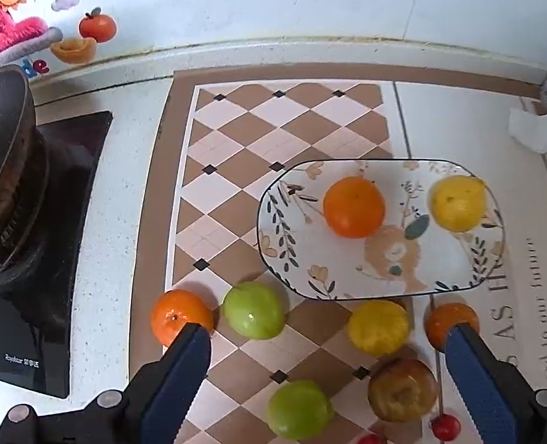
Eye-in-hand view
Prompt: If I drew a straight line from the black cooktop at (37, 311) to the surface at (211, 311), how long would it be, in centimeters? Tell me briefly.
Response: The straight-line distance between the black cooktop at (37, 311) and the surface at (211, 311) is 24.7 centimeters.

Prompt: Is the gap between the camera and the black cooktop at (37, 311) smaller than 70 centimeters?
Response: Yes.

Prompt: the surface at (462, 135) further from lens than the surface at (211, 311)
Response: Yes.

